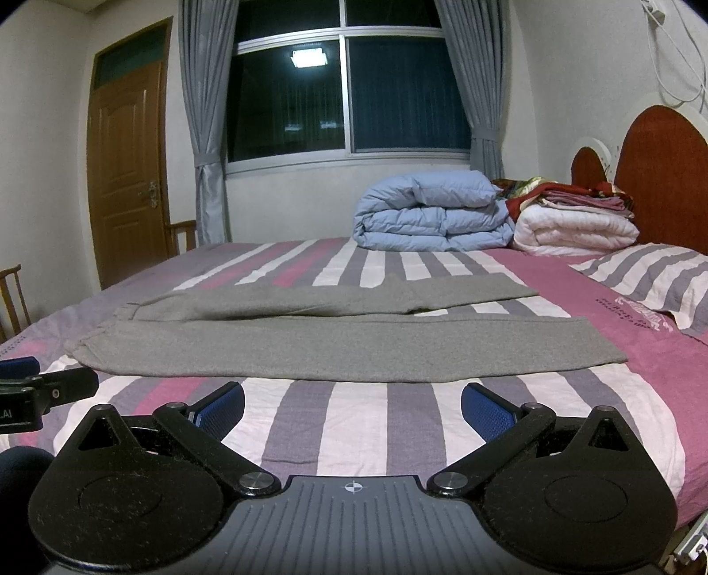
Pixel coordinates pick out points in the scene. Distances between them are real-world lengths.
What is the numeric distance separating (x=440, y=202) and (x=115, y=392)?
1.02 m

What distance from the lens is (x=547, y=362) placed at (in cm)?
34.2

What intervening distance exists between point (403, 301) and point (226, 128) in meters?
1.91

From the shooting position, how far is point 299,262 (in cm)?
94.1

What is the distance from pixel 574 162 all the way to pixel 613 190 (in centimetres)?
41.7

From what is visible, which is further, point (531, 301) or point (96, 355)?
point (531, 301)

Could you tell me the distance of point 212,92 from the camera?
62.07 inches

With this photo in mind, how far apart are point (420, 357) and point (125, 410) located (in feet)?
1.14

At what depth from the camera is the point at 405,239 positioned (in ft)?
3.43

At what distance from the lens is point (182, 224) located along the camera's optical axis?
6.243 ft

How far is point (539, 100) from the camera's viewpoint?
5.025 ft

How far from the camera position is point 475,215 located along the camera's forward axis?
101.7 centimetres

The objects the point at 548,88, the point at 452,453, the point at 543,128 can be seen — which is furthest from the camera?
the point at 543,128

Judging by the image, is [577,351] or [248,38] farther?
[248,38]

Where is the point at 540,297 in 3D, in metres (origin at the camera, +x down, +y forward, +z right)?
(-0.016, 0.559, 0.365)

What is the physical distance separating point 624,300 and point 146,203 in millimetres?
2503

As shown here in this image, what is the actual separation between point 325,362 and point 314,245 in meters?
0.97

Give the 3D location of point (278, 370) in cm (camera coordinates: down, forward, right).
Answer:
(7.4, 36.6, -8.4)

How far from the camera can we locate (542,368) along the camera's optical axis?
1.092 ft

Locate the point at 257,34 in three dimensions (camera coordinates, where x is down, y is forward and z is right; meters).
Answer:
(-1.871, 1.607, -0.645)

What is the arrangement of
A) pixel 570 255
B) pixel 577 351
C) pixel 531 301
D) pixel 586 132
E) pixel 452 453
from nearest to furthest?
pixel 452 453
pixel 577 351
pixel 531 301
pixel 570 255
pixel 586 132

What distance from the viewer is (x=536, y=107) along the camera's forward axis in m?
1.59

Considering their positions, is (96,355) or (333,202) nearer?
(96,355)
